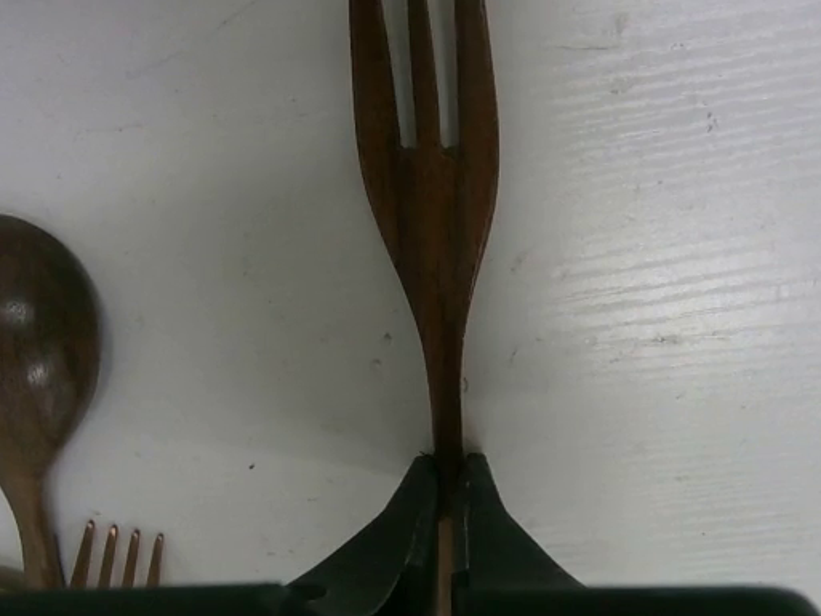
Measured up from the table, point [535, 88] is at 0.0 cm.
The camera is 11.6 cm above the table.
